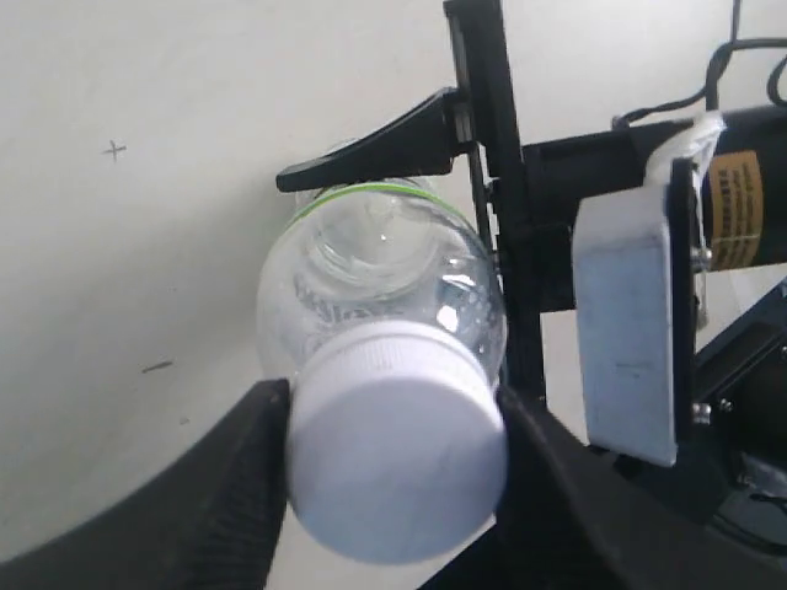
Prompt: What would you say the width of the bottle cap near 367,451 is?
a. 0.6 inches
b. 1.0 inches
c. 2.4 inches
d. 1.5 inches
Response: d. 1.5 inches

